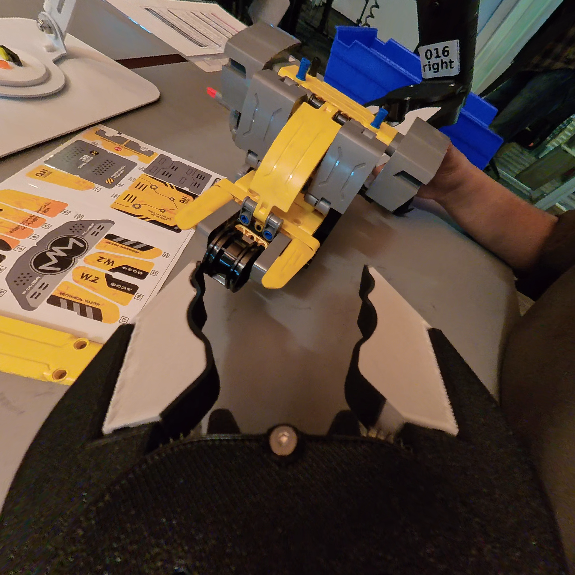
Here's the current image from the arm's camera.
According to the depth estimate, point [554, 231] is 0.33 m from the camera.
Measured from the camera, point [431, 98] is 0.23 m away.
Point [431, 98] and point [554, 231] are 0.27 m apart.
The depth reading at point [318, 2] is 3.92 m.
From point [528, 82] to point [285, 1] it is 2.15 m.
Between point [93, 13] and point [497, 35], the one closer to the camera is point [93, 13].
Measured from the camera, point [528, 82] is 1.33 m away.
